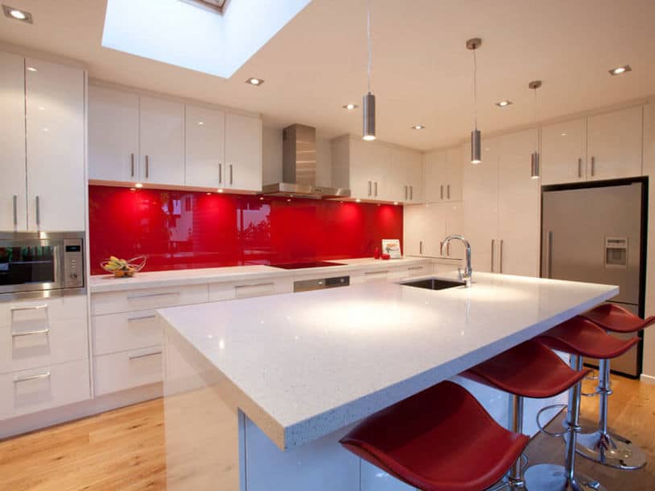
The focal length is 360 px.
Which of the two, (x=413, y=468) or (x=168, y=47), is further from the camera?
(x=168, y=47)

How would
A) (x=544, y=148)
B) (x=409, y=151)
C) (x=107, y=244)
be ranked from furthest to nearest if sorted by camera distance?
(x=409, y=151) > (x=544, y=148) > (x=107, y=244)

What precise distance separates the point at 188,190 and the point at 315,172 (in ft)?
4.48

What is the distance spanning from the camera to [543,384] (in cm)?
126

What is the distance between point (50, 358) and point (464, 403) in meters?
2.52

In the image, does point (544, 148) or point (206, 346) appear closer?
point (206, 346)

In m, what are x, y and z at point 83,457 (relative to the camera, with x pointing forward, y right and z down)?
(2.05, -1.38, 1.20)

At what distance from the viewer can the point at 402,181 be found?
4.71 m

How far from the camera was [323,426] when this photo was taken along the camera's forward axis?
68 centimetres

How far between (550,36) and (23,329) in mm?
3587

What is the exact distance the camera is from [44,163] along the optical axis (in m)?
2.28

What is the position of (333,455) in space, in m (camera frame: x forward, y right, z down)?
(1.06, 0.02, 0.62)

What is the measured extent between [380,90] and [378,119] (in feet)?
2.37

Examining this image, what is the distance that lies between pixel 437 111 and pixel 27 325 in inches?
139

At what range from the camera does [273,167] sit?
3958mm

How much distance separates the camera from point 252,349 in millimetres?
1040

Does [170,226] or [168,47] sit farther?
[170,226]

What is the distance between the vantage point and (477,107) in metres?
3.19

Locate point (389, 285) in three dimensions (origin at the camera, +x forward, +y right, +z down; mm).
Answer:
(2263, 395, 252)

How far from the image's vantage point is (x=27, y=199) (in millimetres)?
2232

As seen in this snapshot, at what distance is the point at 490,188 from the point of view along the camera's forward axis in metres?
4.00

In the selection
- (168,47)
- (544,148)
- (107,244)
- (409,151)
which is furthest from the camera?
(409,151)

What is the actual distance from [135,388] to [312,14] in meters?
2.78
